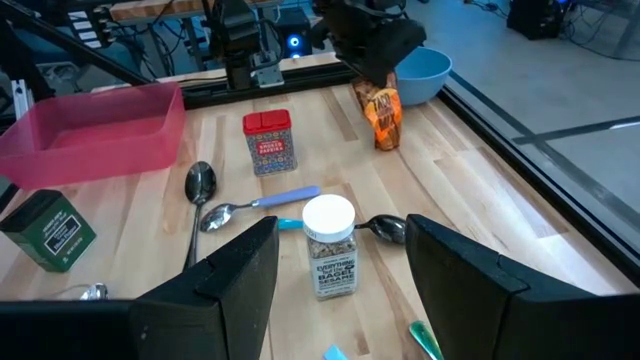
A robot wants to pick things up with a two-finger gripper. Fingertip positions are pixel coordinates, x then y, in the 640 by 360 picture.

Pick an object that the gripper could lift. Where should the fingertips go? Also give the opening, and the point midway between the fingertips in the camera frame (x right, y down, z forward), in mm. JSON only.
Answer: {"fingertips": [[239, 141], [299, 131]], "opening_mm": 86, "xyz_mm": [-70, -59, 470]}

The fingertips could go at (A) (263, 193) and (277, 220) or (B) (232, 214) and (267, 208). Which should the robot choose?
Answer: A

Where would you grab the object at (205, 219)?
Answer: [[251, 221], [267, 195]]

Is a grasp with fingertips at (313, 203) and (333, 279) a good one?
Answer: Yes

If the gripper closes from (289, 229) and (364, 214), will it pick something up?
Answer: Yes

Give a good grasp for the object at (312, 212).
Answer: [[293, 241], [364, 229]]

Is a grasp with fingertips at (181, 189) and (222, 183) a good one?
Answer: Yes

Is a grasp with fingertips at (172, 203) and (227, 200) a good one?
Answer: No

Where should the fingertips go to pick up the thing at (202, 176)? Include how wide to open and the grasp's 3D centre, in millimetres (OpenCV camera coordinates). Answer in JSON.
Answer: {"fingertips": [[179, 190], [223, 183]], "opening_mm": 63, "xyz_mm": [-167, 14, 466]}

